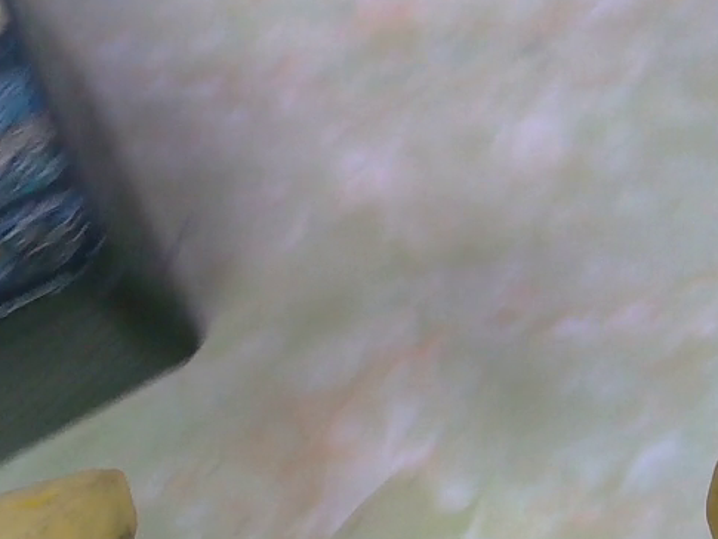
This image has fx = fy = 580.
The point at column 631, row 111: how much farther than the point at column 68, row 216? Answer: 9.6 centimeters.
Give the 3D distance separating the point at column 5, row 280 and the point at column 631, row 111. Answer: 25.0 centimeters.
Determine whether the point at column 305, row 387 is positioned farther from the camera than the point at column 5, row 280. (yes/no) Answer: Yes.
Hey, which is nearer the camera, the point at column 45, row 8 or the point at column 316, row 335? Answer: The point at column 316, row 335.
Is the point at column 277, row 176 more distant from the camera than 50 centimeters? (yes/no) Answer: No.
